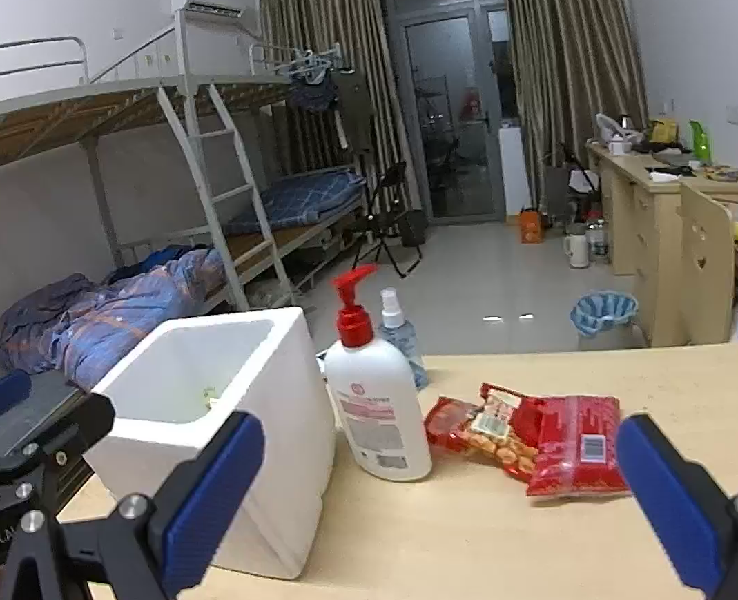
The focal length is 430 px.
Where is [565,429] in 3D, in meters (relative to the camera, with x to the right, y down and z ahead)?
(0.167, 0.114, 0.326)

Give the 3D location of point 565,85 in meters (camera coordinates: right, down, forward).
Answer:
(1.513, -1.733, 2.808)

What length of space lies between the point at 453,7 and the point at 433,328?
283.8 cm

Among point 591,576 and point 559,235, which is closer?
point 591,576

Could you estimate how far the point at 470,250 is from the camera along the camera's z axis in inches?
123.45

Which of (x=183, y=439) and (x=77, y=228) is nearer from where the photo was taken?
(x=183, y=439)

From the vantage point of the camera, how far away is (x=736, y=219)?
0.727 metres

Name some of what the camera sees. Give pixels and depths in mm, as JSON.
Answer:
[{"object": "lotion bottle", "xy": [376, 404], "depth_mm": 328}, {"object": "counter", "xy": [507, 584], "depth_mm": 243}, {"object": "red snack packs", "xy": [528, 439], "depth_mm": 352}]

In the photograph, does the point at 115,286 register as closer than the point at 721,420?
No

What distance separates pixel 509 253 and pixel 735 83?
1.955m

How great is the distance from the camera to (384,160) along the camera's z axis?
11.797ft

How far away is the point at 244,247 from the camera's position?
243.8 cm

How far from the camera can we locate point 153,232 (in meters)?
2.627

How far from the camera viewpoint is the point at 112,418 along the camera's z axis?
15.1cm

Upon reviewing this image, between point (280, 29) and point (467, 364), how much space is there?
405.1 cm

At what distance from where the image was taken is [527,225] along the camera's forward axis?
2.959 metres

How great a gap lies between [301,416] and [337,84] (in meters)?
3.121

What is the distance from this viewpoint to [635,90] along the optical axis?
99.89 inches
